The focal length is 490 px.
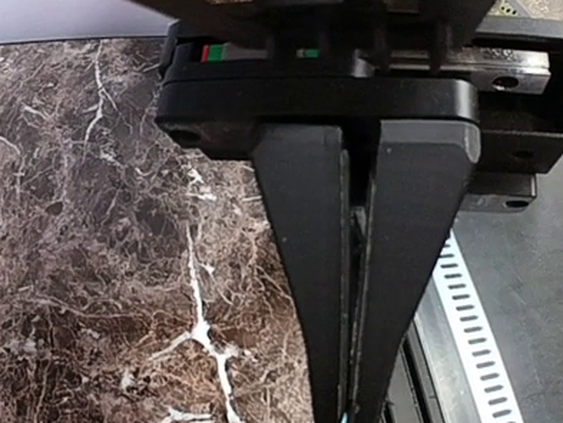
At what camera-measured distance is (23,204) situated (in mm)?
410

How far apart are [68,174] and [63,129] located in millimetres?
66

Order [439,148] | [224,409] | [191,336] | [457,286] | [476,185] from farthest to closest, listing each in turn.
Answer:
[457,286], [191,336], [224,409], [476,185], [439,148]

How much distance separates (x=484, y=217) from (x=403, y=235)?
420mm

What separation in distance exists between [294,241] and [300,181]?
12 mm

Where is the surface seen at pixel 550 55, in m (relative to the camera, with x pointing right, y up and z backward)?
(0.060, 0.034, -0.094)

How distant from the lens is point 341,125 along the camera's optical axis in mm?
97

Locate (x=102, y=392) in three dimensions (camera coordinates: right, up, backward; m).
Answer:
(-0.127, -0.128, -0.317)

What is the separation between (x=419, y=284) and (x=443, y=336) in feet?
1.039

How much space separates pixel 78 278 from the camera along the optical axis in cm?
37.1

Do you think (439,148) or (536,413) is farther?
(536,413)

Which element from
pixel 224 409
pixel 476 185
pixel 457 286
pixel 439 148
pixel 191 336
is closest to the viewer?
pixel 439 148

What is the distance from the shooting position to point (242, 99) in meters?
0.101

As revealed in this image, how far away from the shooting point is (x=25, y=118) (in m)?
0.481

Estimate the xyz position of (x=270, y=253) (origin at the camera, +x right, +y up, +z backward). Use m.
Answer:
(-0.010, -0.035, -0.414)

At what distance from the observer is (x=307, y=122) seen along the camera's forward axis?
98 millimetres

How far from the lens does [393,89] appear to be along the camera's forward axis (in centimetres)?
9.4

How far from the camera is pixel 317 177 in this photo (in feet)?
0.315

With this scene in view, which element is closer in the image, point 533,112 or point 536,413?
point 533,112

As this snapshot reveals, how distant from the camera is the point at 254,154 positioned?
0.326 ft

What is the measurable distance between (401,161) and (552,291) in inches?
16.34

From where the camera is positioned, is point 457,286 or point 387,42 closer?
point 387,42

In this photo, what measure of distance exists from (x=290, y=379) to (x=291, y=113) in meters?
0.285
